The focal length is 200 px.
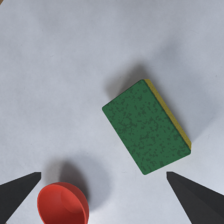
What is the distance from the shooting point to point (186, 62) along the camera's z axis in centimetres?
25.0

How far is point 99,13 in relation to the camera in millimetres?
283

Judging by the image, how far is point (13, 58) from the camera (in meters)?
0.360

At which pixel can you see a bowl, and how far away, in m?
(62, 204), 0.369 m

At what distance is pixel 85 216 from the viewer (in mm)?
307

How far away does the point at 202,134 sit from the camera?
0.846ft

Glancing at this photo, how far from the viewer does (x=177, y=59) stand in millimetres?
254

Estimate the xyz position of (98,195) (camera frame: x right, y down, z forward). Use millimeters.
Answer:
(-24, 144, 340)

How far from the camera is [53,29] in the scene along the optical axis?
12.50 inches

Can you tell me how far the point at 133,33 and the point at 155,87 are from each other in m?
0.079

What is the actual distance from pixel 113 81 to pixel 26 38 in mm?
178

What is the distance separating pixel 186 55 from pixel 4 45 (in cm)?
31.7

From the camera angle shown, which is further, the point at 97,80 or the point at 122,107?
the point at 97,80

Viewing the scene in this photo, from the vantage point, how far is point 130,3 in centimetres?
26.4

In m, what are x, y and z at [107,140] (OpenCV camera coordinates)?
(-0.007, 0.046, 0.314)

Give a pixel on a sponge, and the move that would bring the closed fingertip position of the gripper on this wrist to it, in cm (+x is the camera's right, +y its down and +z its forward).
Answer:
(147,127), offset (5.1, -3.0, 9.2)

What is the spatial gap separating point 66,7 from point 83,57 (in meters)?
0.079
